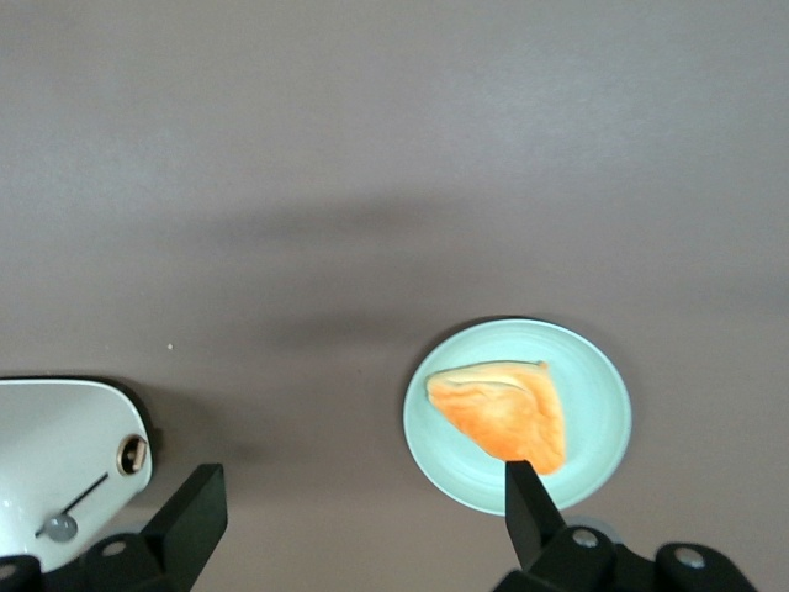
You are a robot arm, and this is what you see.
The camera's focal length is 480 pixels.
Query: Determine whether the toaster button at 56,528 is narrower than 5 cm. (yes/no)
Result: yes
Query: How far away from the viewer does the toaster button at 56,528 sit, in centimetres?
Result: 37 cm
